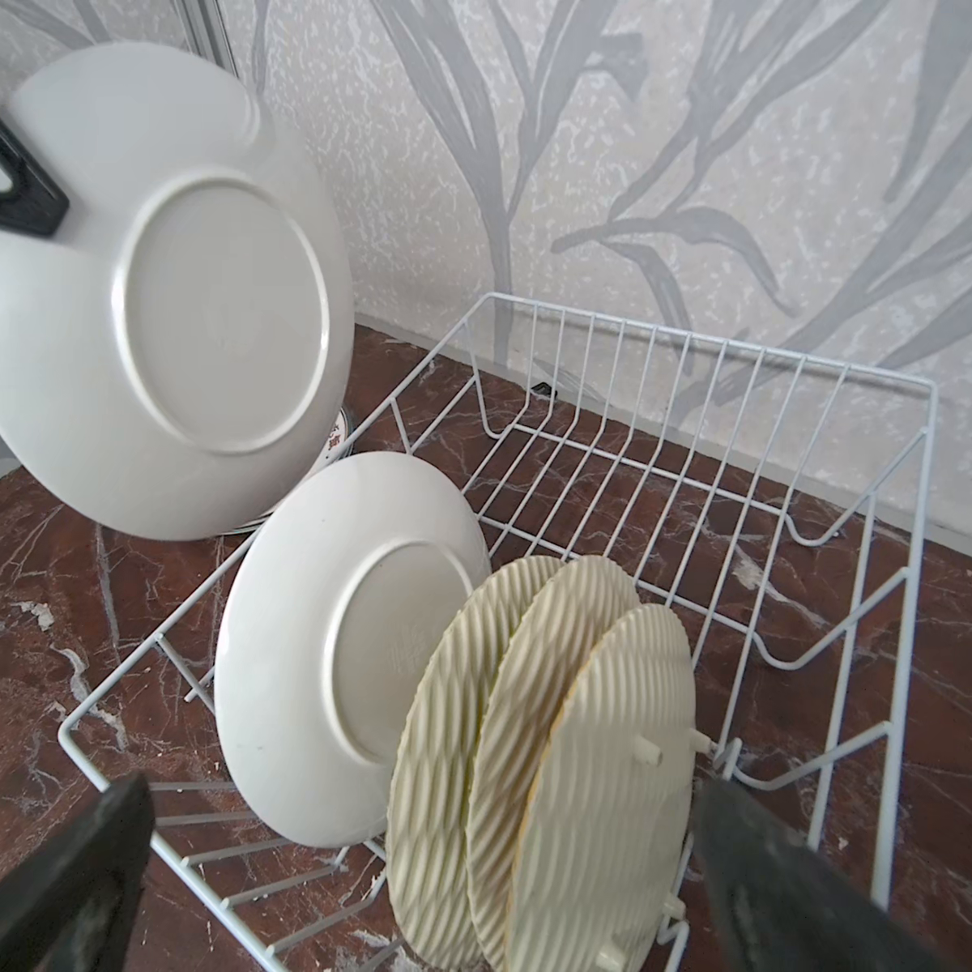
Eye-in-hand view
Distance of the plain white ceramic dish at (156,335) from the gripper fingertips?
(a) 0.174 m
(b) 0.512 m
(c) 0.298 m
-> a
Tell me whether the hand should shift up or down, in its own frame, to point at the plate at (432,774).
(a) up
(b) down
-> b
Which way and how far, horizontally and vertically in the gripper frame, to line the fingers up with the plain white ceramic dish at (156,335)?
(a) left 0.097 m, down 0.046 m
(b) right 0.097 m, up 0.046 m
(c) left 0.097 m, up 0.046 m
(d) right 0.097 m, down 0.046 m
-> c
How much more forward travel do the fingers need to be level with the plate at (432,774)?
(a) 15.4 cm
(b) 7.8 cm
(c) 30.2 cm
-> b
